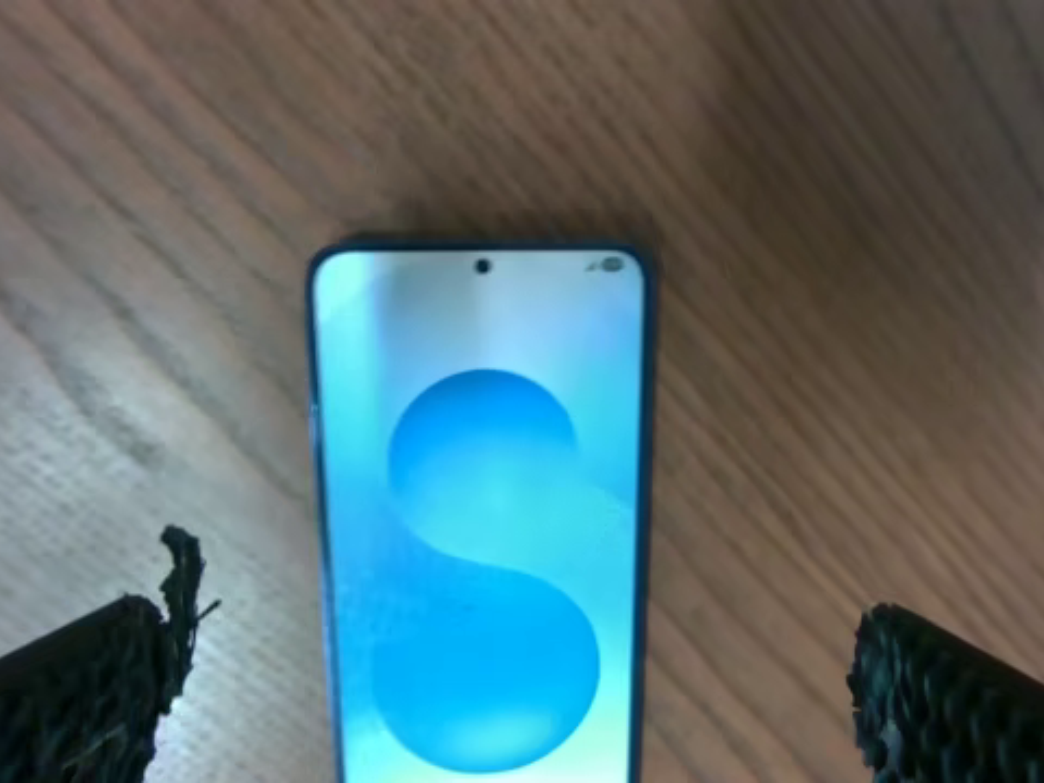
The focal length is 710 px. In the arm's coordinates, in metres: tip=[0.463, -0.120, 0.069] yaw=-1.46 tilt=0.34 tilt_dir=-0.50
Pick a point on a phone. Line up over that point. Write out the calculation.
Phone: at (481, 357)
Where the gripper would land: (456, 487)
Error right in the image ~ 0.006 m
Error up in the image ~ 0.029 m
Image right, in the arm's axes = (cos(yaw), sin(yaw)) = (cos(-1.46), sin(-1.46)) = (0.111, -0.994)
Image up, in the arm's axes = (-sin(yaw), cos(yaw)) = (0.994, 0.111)
Move = error right * image right + error up * image up = 0.006 * (0.111, -0.994) + 0.029 * (0.994, 0.111) = (0.029, -0.003) m
Goal = tip + move = (0.463, -0.120) + (0.029, -0.003) = (0.492, -0.123) m
Length of the move = sqrt(0.029**2 + (-0.003)**2) = 0.029 m
Already lined up (within 0.02 m)? 0.029 >= 0.02, so no
